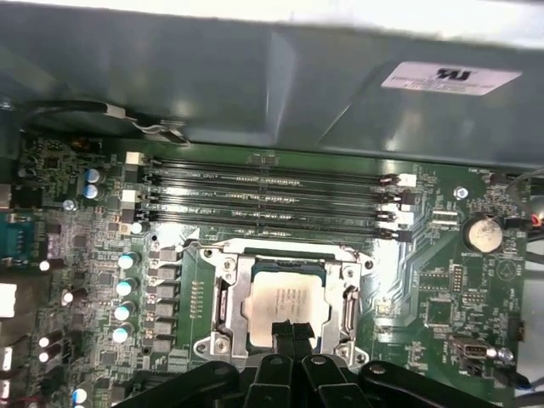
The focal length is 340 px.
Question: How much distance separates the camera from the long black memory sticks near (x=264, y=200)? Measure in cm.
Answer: about 19.8 cm

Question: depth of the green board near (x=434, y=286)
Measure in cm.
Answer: about 20.2 cm

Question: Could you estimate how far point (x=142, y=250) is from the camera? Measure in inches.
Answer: about 7.8 in

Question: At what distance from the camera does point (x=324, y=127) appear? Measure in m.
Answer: about 0.151 m

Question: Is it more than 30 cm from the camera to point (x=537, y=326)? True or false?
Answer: false

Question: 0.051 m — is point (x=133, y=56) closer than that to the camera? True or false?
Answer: false

